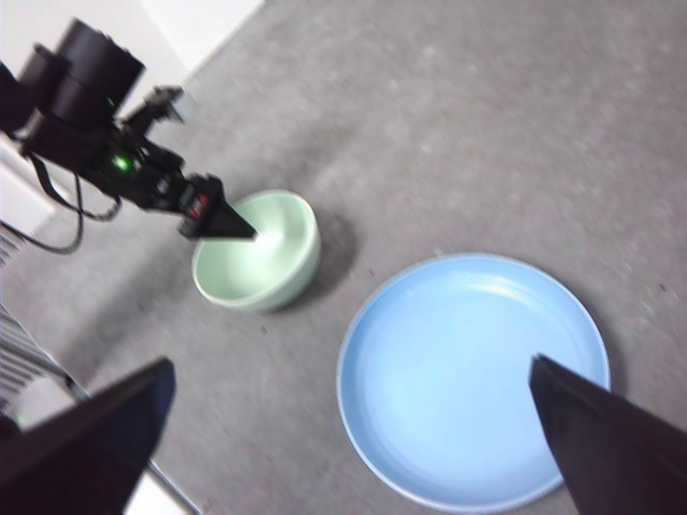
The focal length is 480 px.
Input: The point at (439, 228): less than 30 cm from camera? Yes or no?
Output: No.
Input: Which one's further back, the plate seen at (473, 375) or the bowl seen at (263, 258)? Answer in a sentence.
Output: Comparing how far the plate seen at (473, 375) and the bowl seen at (263, 258) are from the camera, the farther is the bowl.
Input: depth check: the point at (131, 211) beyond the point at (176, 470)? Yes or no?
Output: Yes.
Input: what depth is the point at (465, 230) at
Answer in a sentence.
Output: The distance between the lens and the point at (465, 230) is 46.0 cm.
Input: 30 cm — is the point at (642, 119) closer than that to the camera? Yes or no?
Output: No.
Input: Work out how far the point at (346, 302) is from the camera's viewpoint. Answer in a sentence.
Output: The depth at the point at (346, 302) is 46.1 cm.
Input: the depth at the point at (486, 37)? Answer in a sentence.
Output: Looking through the camera, the point at (486, 37) is about 61.3 cm away.
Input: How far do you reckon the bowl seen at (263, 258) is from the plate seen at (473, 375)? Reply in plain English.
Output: Straight-line distance, the bowl seen at (263, 258) to the plate seen at (473, 375): 26.0 cm.
